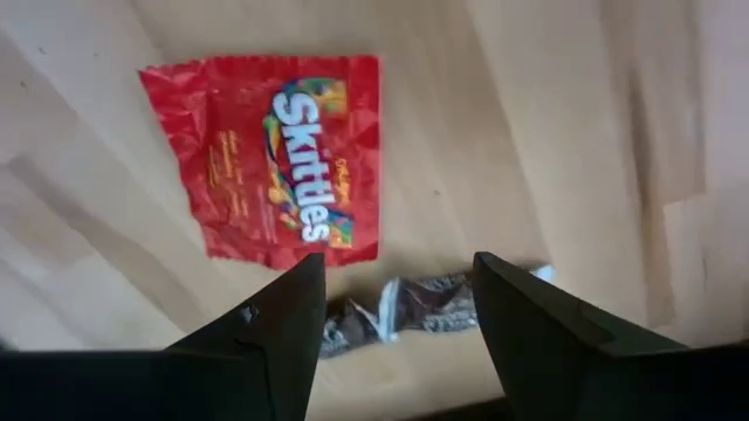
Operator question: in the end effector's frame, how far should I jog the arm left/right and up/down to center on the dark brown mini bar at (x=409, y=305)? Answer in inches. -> The gripper should go 0.2 in to the right and 1.6 in down.
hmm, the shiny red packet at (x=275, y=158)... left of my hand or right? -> The shiny red packet at (x=275, y=158)? left.
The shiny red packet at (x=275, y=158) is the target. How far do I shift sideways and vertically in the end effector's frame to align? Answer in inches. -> The sideways and vertical offset from the gripper's axis to the shiny red packet at (x=275, y=158) is 1.7 in to the left and 1.0 in up.
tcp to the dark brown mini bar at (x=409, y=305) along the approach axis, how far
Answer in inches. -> 1.6 in along the approach axis.
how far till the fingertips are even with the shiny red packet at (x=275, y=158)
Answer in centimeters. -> 3.4 cm along the approach axis.
